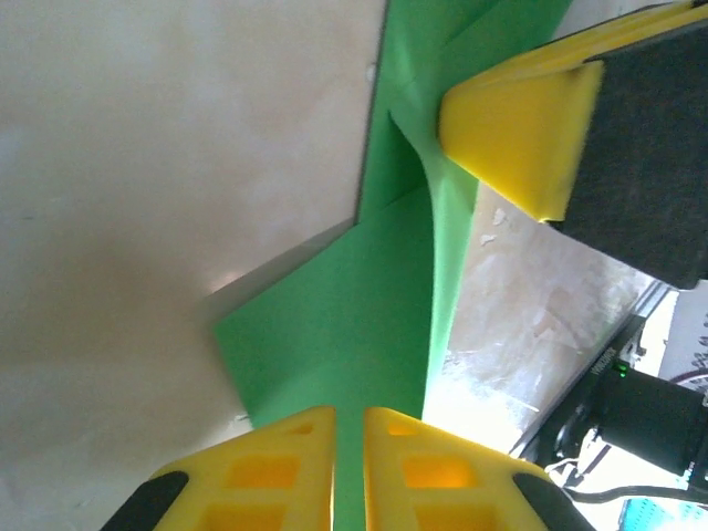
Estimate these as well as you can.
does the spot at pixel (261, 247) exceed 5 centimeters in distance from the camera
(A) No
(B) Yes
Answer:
(B) Yes
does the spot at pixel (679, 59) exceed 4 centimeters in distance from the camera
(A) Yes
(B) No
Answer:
(A) Yes
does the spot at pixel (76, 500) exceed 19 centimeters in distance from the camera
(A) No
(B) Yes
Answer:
(A) No
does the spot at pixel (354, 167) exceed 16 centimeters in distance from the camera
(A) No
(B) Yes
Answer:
(A) No
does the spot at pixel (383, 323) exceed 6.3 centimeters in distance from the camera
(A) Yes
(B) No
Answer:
(A) Yes
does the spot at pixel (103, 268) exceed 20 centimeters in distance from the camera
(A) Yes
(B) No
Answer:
(B) No
